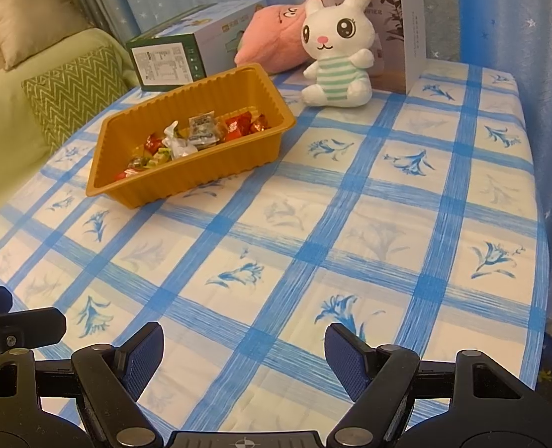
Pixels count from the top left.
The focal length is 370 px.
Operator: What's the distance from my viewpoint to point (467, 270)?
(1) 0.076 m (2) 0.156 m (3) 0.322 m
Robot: (3)
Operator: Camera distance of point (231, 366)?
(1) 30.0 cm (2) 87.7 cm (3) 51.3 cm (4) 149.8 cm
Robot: (1)
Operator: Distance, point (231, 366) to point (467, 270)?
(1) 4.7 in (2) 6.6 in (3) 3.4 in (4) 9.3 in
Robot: (4)
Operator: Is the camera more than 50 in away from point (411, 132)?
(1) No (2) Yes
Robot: (1)
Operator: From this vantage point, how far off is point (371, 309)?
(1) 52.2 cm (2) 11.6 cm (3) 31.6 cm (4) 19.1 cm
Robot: (3)
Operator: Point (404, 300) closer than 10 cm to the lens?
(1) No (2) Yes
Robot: (1)
